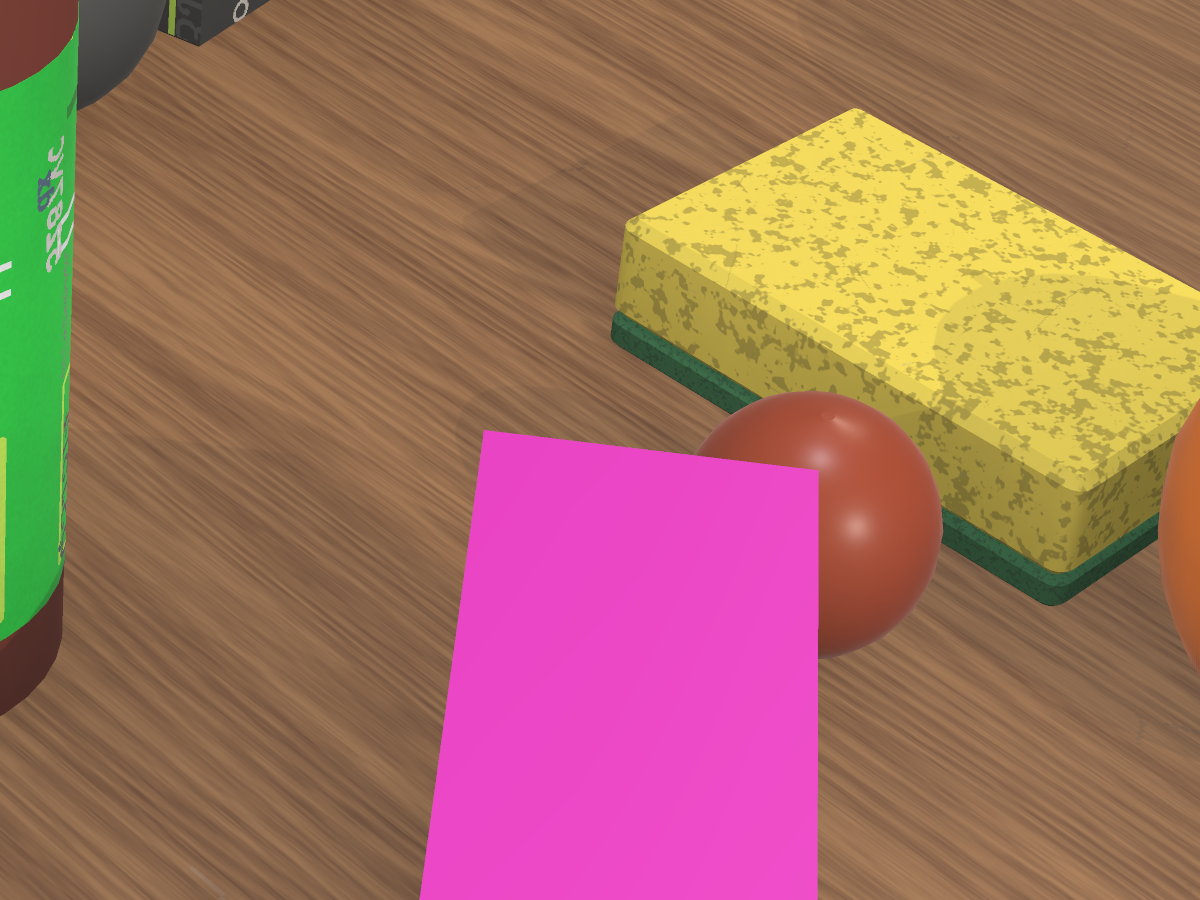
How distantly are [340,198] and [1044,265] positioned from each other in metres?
0.135

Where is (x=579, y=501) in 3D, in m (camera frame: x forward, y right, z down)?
(0.483, -0.003, 0.007)

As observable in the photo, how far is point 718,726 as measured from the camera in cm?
44.8

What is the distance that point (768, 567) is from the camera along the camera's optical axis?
1.561 ft

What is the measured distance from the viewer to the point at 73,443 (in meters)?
0.591

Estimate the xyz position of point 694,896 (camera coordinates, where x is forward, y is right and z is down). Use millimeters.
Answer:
(422, 11, 54)

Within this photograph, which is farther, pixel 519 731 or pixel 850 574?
pixel 850 574

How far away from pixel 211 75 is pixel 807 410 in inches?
7.66

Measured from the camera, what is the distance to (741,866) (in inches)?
16.81

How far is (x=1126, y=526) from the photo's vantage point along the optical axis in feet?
1.929

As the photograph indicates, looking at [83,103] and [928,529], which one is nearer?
[928,529]

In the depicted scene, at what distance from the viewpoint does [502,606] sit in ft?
1.518

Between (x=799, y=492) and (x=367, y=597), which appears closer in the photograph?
(x=799, y=492)

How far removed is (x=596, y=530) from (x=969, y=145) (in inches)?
9.78

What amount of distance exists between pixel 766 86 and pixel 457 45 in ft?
0.208

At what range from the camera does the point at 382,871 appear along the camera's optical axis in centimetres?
51.5

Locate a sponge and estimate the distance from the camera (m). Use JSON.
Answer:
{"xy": [932, 336], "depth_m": 0.597}

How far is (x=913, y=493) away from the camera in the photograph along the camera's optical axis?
0.545m
